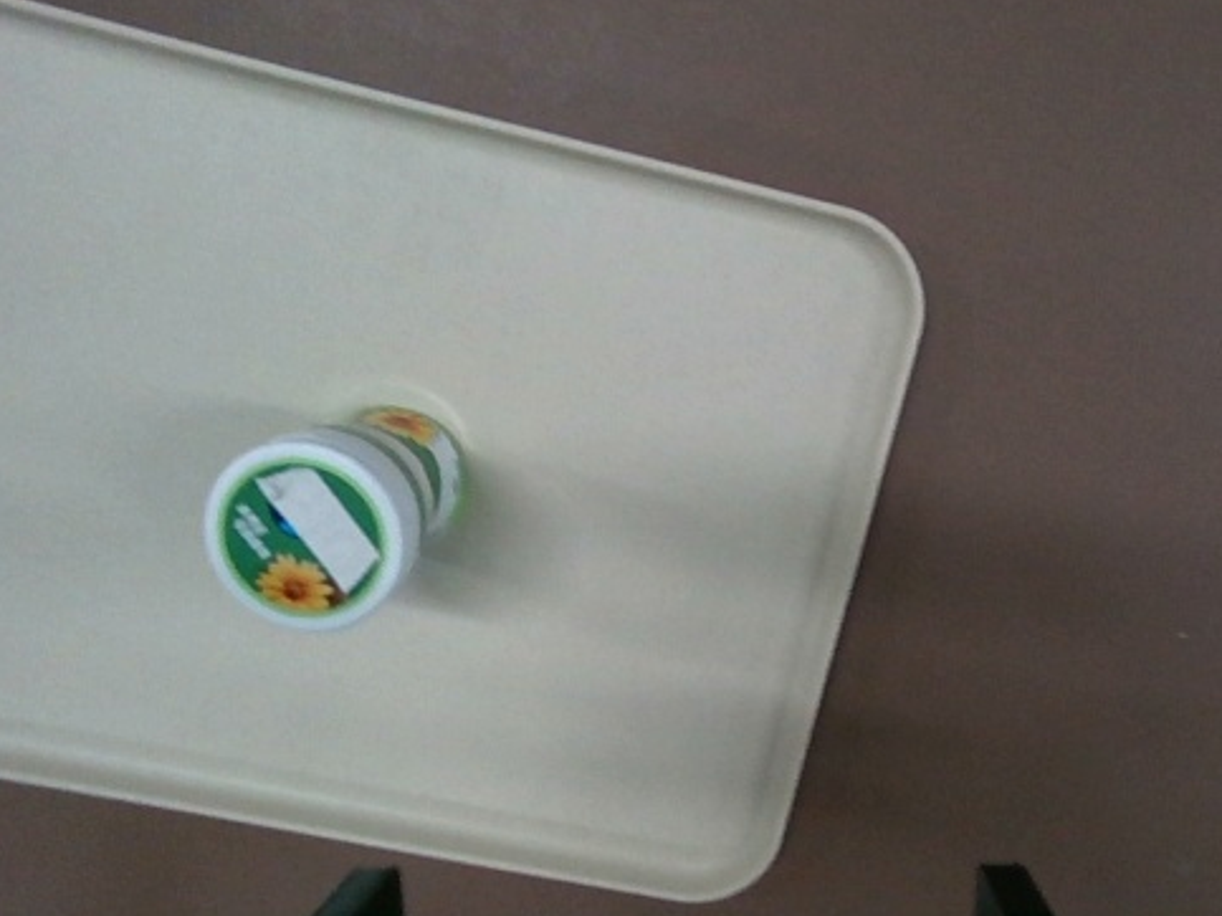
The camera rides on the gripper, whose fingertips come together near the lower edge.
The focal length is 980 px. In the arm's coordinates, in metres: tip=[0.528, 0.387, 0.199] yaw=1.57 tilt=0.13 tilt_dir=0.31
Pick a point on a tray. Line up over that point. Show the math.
Tray: pixel (206, 251)
Spot straight below the gripper: (708, 542)
Offset right in the image ~ -0.164 m
Offset up in the image ~ 0.107 m
Image right, in the arm's axes = (cos(yaw), sin(yaw)) = (cos(1.57), sin(1.57)) = (0.001, 1.000)
Image up, in the arm's axes = (-sin(yaw), cos(yaw)) = (-1.000, 0.001)
Move = offset right * image right + offset up * image up = -0.164 * (0.001, 1.000) + 0.107 * (-1.000, 0.001) = (-0.107, -0.164) m
Target = tip + move = (0.528, 0.387) + (-0.107, -0.164) = (0.421, 0.223) m
Distance to move = sqrt((-0.107)**2 + (-0.164)**2) = 0.196 m
Lined up to begin with (within 0.02 m)? 0.196 >= 0.02, so no
